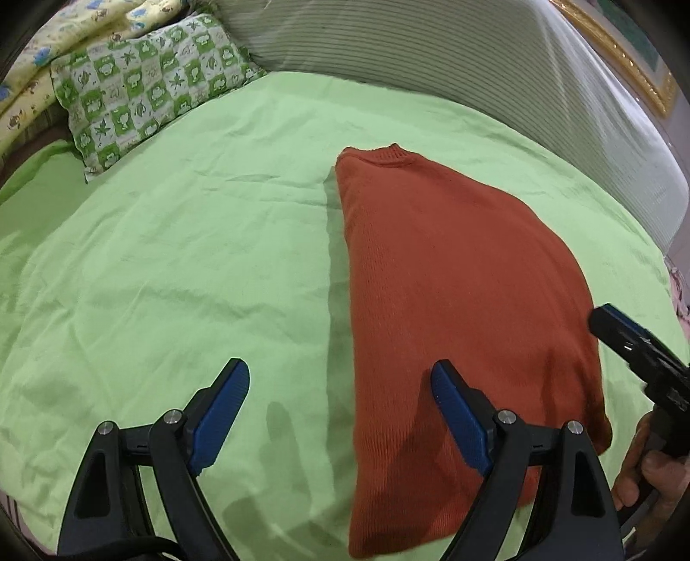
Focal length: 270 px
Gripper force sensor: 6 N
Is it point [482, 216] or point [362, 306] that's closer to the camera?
point [362, 306]
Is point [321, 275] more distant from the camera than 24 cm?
no
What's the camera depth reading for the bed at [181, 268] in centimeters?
17.0
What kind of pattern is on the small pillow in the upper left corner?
It has a green and white checked pattern with little pictures in the squares.
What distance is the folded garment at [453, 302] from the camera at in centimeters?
14.4
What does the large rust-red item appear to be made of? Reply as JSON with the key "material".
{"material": "knitted fabric"}
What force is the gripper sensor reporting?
The gripper force sensor reports 6 N.
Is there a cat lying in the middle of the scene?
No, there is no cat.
